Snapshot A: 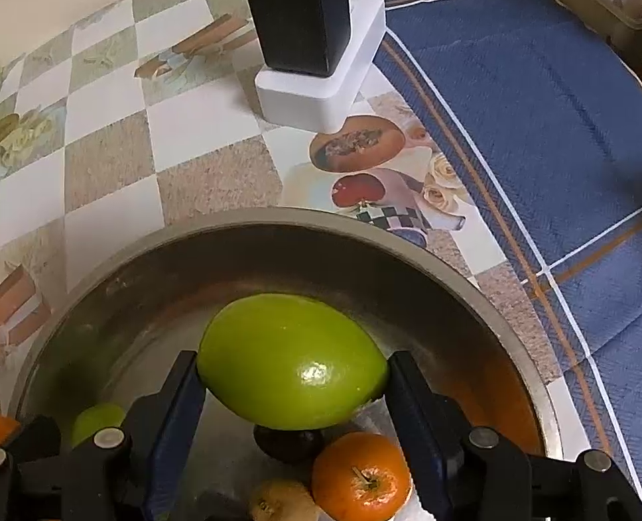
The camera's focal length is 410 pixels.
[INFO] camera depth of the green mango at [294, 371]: 10 cm
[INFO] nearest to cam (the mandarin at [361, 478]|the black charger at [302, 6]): The mandarin
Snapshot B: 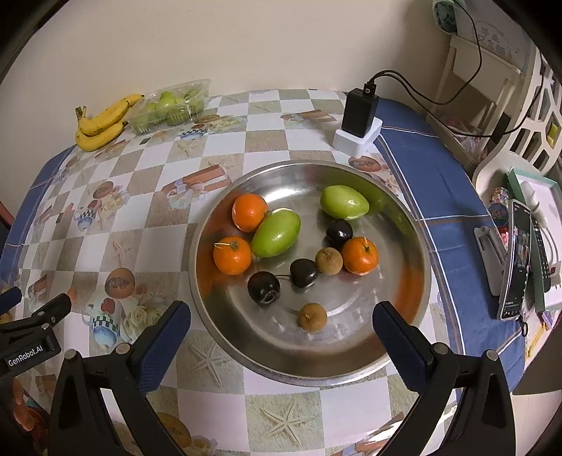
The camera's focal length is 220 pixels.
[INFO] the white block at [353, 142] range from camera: 28 cm
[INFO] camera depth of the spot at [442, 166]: 30 cm
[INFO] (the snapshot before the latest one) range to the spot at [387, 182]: 20 cm
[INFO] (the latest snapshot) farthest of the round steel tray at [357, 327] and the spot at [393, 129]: The spot at [393, 129]
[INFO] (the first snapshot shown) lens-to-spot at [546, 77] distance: 23 cm
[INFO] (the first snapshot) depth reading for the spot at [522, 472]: 6 cm
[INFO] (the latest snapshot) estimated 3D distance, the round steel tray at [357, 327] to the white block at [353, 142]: 25 cm
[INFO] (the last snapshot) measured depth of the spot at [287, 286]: 20 cm
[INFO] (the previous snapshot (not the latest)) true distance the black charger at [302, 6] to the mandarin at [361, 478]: 19 cm
